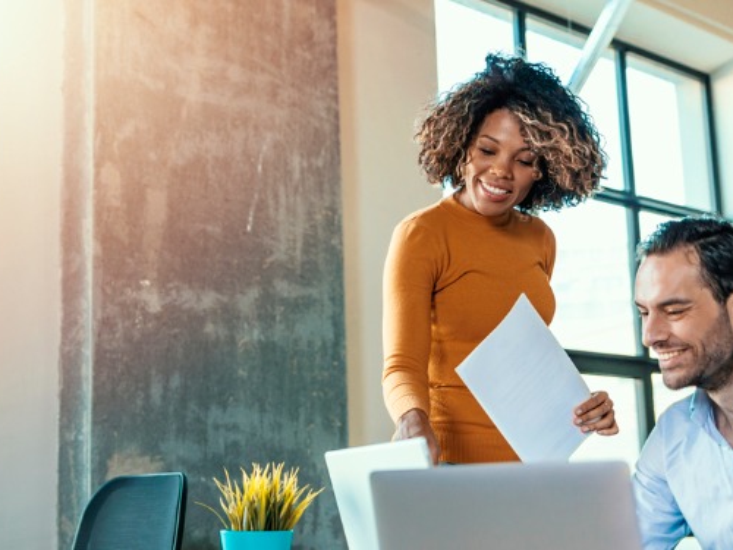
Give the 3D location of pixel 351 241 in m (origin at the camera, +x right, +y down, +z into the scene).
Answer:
(-0.05, -0.12, 4.22)

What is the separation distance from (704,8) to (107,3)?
3.81m

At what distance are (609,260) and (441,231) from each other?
375 cm

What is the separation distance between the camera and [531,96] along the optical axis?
2476 millimetres

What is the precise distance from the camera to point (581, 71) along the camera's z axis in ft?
16.7

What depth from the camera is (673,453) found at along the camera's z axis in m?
1.93

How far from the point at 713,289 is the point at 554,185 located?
648 millimetres

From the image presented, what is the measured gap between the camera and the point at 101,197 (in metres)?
3.37

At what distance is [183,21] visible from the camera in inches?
146

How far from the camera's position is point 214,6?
3.80 m

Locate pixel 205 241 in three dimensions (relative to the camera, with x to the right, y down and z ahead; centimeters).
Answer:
(-48, -10, 361)

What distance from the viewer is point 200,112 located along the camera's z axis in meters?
3.67

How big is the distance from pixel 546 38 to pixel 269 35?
2331 mm

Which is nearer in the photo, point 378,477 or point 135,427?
point 378,477

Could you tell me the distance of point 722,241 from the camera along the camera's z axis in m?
1.89

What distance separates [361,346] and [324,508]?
59cm

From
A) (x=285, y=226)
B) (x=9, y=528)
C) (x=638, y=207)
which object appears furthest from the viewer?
(x=638, y=207)

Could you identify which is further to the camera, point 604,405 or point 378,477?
point 604,405

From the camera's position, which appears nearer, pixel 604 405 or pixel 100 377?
pixel 604 405

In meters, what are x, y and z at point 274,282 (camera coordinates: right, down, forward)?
(-0.28, 0.02, 3.78)

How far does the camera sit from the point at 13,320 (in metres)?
3.23

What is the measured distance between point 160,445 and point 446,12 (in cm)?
267

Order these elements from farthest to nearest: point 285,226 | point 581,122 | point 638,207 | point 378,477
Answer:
point 638,207, point 285,226, point 581,122, point 378,477
